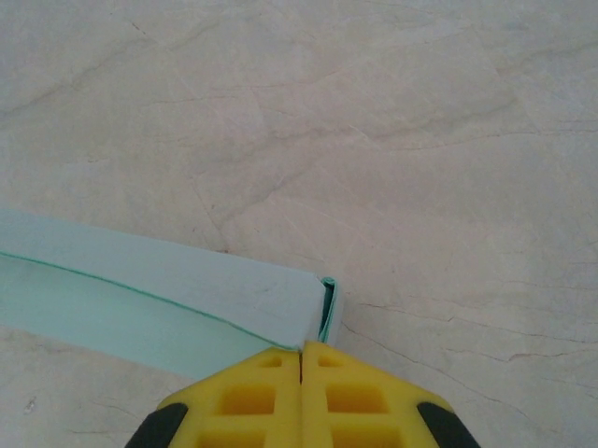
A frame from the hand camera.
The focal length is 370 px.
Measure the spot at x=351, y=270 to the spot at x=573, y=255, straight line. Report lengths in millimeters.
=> That's roughly 121mm.
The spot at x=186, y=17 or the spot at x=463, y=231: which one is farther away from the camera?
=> It would be the spot at x=186, y=17.
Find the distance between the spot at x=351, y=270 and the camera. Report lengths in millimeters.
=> Somewhere near 217mm.
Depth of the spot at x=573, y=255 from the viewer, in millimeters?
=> Its depth is about 199mm.
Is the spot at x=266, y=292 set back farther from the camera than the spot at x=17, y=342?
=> No.
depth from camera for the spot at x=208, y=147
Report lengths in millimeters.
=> Maybe 253mm.
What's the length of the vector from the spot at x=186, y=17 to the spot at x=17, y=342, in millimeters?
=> approx 264mm
